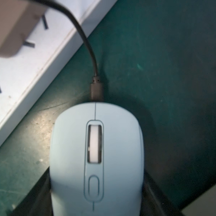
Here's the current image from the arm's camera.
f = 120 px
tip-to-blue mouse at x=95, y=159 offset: Right 0.1cm; up 3.0cm; back 1.4cm.
